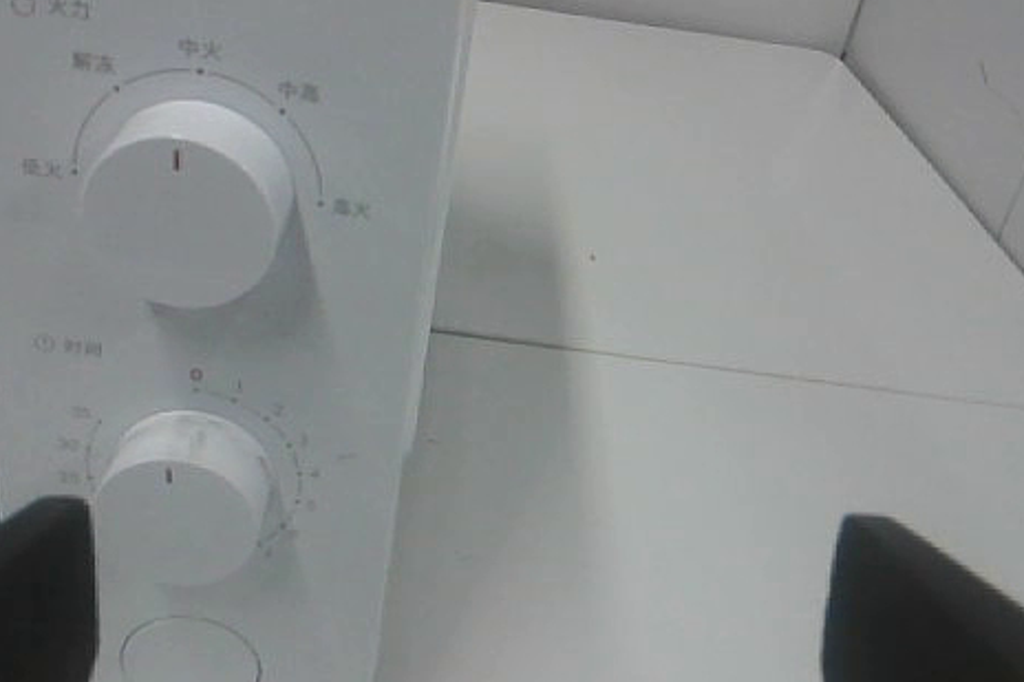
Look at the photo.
[request] What does the large white round power knob near (186,197) measure across, in metres? Leave out the unit.
[reply] 0.035
[request] Which is farther from the spot the photo was taken from, the round button near (195,667) or the large white round power knob near (186,197)?
[reply] round button
[request] how far is the large white round power knob near (186,197) from the round button near (195,667) in real life
Answer in metres. Leave out the unit.
[reply] 0.138
